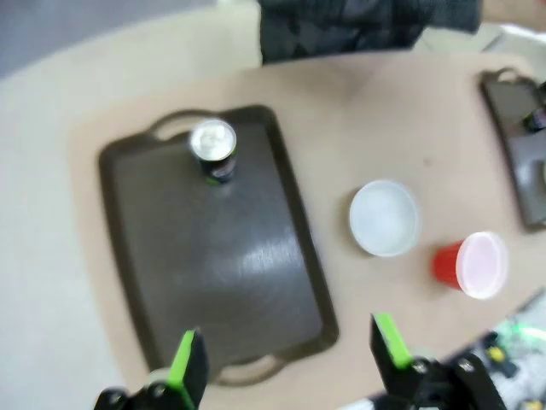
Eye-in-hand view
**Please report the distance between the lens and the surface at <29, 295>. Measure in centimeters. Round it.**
That's 38 centimeters.

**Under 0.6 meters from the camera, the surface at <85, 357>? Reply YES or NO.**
YES.

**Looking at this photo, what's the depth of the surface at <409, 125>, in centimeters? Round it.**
Looks like 51 centimeters.

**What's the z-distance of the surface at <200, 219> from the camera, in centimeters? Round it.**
45 centimeters or so.

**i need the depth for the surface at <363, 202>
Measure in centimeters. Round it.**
46 centimeters.

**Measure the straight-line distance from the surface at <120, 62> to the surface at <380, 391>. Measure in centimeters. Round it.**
About 154 centimeters, straight-line.

